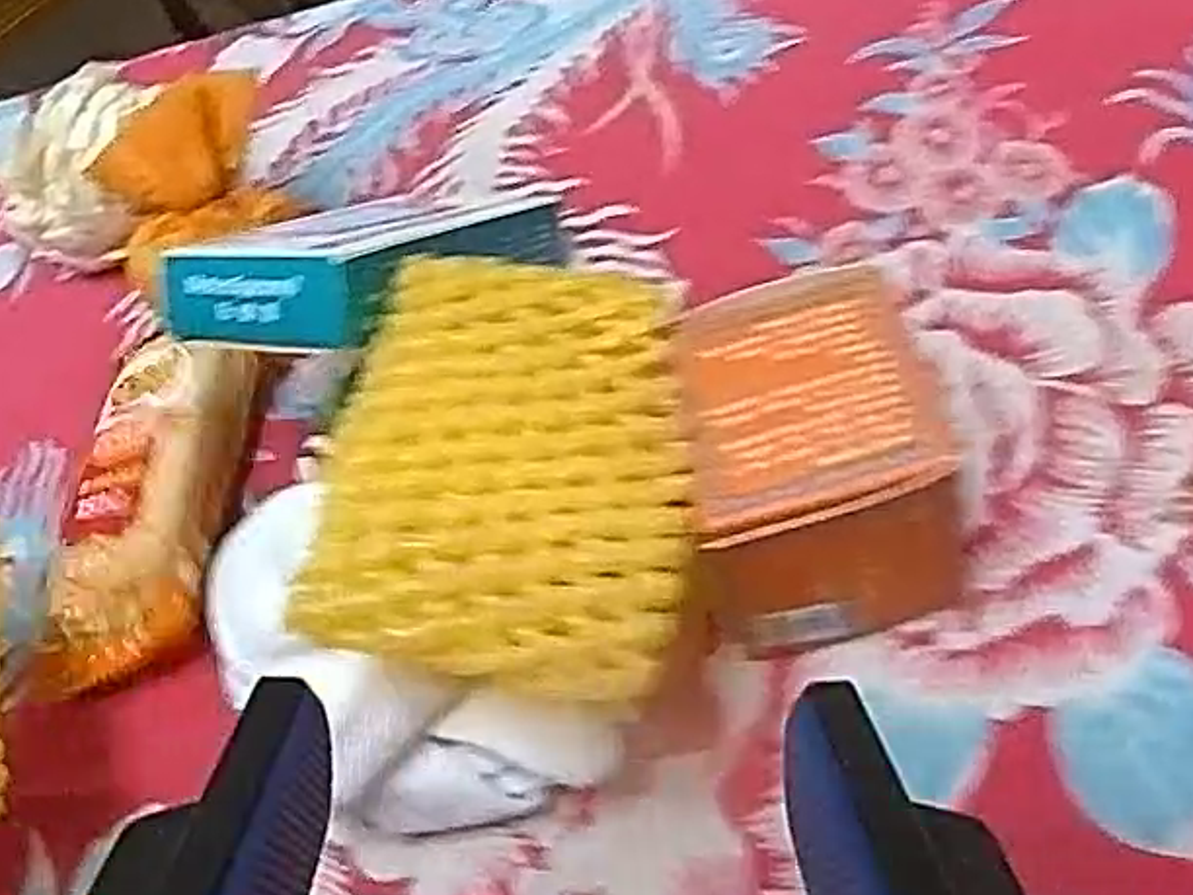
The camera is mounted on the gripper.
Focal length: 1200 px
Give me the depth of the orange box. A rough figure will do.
~0.19 m
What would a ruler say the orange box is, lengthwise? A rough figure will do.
~0.07 m
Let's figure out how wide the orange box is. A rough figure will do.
~0.04 m
